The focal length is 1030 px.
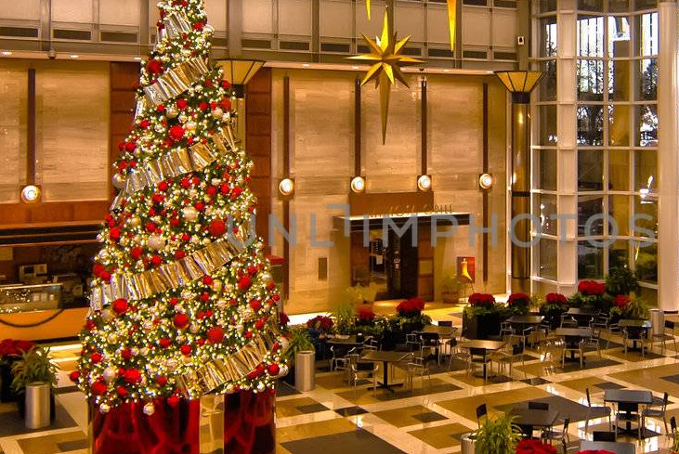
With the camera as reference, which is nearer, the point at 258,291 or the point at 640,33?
the point at 258,291

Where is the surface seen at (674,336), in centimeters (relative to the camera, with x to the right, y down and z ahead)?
(636, 208, 1912)

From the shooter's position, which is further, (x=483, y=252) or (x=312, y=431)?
(x=483, y=252)

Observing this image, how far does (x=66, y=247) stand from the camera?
2001cm

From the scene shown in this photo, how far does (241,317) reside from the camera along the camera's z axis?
10919mm

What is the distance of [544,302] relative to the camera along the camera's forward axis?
1899 cm

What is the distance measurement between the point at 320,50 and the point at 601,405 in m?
10.7

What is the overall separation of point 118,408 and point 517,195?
44.0 feet

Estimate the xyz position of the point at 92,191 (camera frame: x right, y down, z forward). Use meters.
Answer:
(-4.66, -0.67, 20.21)

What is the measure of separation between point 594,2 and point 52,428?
15.0m

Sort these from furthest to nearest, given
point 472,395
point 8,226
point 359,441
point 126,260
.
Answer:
point 8,226
point 472,395
point 359,441
point 126,260

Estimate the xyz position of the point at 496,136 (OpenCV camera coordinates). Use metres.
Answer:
(3.76, -2.17, 24.45)

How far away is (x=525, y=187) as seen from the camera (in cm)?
2249

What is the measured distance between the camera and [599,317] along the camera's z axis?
58.6 feet

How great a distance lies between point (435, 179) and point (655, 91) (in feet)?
17.4

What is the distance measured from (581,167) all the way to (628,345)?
233 inches

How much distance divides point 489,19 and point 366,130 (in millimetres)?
4007

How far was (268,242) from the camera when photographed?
2115 cm

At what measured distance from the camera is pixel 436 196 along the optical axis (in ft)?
77.5

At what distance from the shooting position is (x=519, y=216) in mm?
22489

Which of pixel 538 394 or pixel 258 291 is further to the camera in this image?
pixel 538 394

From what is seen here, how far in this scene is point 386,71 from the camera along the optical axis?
728 inches

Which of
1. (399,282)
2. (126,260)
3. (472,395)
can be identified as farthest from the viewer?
(399,282)
